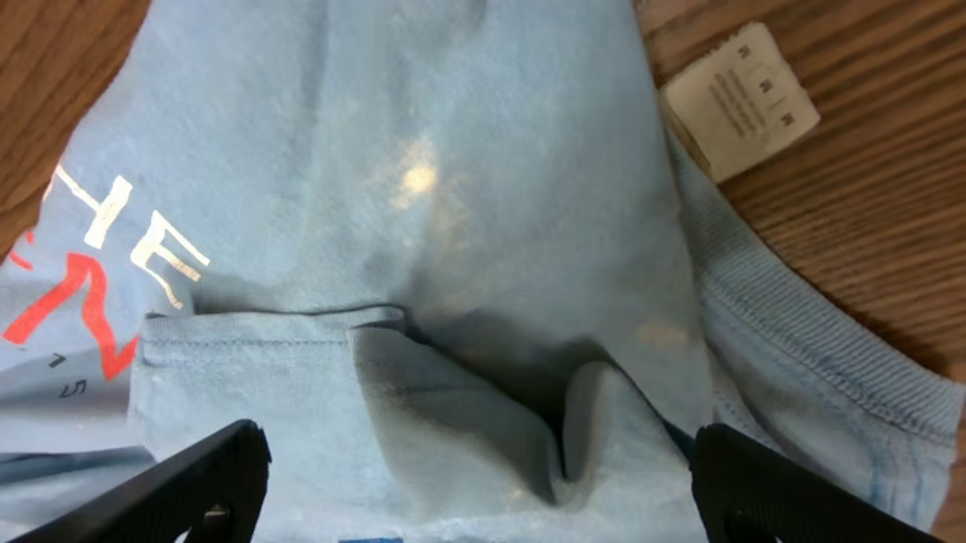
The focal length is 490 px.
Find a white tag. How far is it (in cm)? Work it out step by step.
Position in the image: (740, 106)
Edge pixels: (705, 56), (770, 154)
Size in pixels = √((770 - 705)² + (154 - 56)²) = 118 px
Actual size ≈ 2.7 cm
Distance from the camera = focal length × actual size / size in pixels = 490 × 2.7 / 118 = 11.2 cm
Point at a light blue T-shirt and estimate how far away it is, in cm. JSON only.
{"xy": [387, 248], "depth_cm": 14.4}
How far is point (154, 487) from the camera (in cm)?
6.5
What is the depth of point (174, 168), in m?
0.150
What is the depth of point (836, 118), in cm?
10.5
